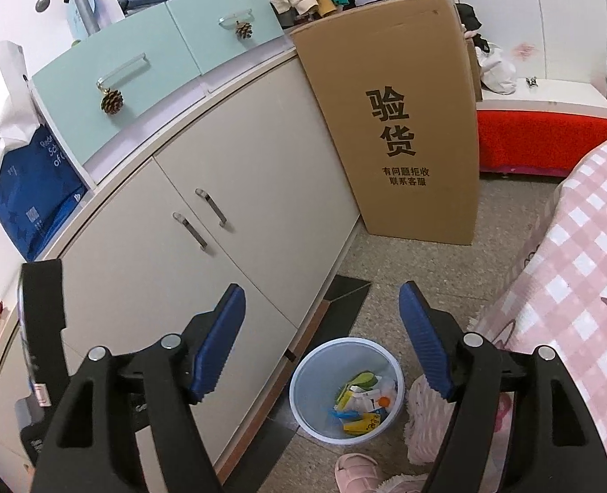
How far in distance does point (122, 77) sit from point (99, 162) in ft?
0.618

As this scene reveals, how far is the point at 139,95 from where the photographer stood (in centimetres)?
45.5

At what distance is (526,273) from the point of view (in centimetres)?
10.8

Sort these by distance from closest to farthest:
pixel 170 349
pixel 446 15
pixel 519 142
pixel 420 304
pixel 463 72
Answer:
pixel 170 349 < pixel 420 304 < pixel 446 15 < pixel 463 72 < pixel 519 142

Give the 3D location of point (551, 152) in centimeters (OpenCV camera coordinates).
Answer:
(99.2, -34.2, 71.6)

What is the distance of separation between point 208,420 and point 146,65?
0.898 meters

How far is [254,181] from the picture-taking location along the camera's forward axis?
65.1cm

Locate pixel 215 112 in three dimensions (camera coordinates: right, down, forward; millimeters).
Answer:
(-195, -281, 521)

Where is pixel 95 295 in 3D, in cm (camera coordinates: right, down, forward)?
(-37.2, 10.0, 38.4)

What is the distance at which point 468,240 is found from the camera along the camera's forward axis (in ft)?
2.860

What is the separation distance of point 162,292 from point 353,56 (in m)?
0.709

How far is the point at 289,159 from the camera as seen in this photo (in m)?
0.731

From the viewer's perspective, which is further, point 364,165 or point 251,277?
point 364,165

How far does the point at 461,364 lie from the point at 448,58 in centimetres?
66.9

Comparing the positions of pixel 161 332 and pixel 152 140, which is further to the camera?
pixel 161 332

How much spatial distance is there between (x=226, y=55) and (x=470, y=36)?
2.889ft

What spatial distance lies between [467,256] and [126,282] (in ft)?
3.299

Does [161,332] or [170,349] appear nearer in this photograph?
[170,349]

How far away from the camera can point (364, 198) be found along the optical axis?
98.0 cm

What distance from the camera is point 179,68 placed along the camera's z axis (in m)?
0.506

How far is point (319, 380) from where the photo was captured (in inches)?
25.61

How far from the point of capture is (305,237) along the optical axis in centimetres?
84.4

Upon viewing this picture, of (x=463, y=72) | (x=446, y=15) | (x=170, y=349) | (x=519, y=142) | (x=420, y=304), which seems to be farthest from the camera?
(x=519, y=142)
